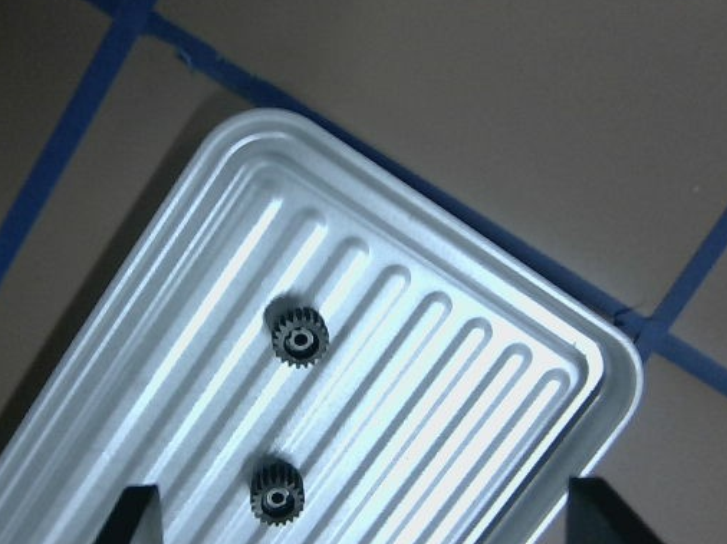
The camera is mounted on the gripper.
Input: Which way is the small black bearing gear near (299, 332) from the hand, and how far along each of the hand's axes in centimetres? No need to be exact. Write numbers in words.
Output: Two centimetres left, two centimetres up and nine centimetres forward
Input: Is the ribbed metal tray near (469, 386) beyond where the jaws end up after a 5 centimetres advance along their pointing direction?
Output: Yes
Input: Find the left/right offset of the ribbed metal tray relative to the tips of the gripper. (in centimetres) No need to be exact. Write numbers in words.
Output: Five centimetres right
